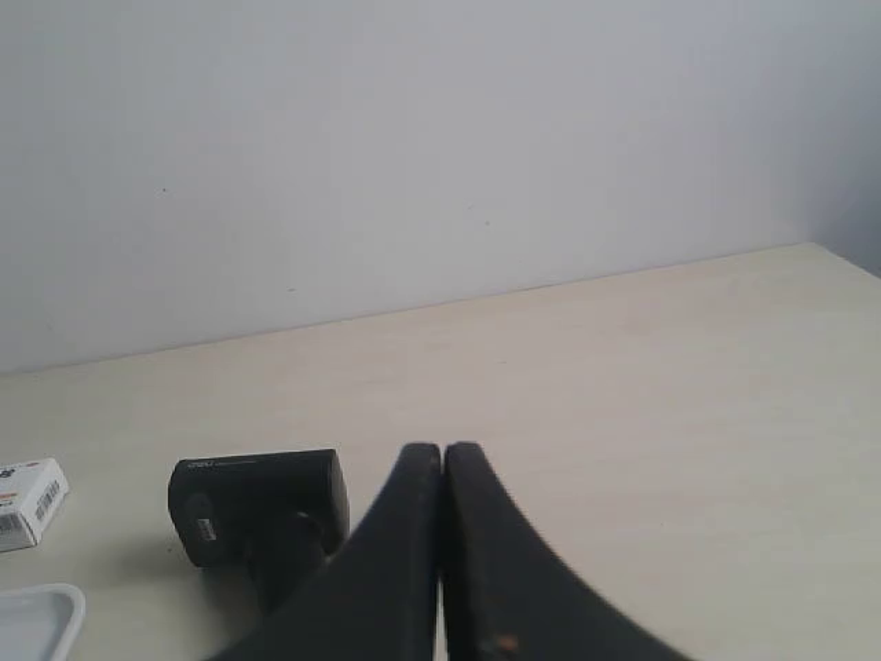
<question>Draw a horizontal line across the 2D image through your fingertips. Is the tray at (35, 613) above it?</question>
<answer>no</answer>
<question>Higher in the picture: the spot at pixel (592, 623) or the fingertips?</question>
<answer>the fingertips</answer>
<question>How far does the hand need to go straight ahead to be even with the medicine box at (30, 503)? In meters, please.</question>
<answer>0.280 meters</answer>
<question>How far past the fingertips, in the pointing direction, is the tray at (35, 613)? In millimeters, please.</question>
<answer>212 millimeters</answer>
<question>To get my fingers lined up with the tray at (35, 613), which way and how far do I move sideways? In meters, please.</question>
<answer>0.233 meters to the left</answer>
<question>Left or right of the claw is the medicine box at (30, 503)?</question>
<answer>left</answer>
